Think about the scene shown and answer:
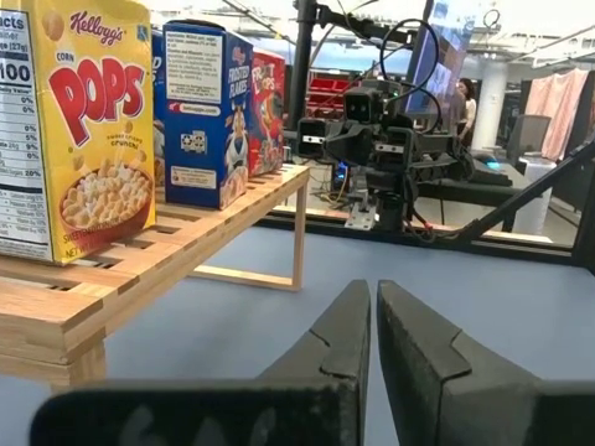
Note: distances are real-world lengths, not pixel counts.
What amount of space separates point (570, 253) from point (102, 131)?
768 mm

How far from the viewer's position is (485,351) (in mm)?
64

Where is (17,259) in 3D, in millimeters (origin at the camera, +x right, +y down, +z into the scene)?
(-124, 16, 191)

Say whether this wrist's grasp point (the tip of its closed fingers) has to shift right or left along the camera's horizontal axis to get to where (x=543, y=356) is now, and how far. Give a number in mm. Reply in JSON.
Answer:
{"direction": "right", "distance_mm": 248}

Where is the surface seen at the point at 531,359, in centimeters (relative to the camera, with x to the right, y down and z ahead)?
(25.1, 14.8, 40.6)

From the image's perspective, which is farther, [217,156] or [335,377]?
[217,156]

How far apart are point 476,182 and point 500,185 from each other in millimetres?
63

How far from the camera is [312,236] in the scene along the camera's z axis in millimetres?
757

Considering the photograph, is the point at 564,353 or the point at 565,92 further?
the point at 565,92

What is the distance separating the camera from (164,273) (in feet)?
0.672

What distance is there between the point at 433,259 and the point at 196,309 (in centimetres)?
40.2

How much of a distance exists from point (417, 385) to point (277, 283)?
48.2 cm

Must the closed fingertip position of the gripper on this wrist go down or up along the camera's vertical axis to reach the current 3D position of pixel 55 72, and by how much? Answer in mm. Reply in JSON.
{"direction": "up", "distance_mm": 79}

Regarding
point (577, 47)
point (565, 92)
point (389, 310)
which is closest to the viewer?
point (389, 310)

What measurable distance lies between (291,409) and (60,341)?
0.141m

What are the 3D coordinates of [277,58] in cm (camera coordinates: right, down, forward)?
(-1.9, -15.9, 39.3)

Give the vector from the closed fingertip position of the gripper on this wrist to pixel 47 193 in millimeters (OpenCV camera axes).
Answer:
(-122, -32, 64)

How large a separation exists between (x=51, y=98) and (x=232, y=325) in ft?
1.084

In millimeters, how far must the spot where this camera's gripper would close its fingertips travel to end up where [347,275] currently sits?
495

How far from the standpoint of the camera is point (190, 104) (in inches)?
10.70

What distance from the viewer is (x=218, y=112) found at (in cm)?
27.1

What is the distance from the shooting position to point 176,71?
0.876 ft

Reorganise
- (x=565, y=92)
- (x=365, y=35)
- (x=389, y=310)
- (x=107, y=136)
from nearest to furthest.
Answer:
1. (x=389, y=310)
2. (x=107, y=136)
3. (x=365, y=35)
4. (x=565, y=92)

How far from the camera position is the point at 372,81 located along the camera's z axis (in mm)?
652

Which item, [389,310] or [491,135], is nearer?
[389,310]

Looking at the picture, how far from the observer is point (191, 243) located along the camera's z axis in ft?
0.758

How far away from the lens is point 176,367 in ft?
1.248
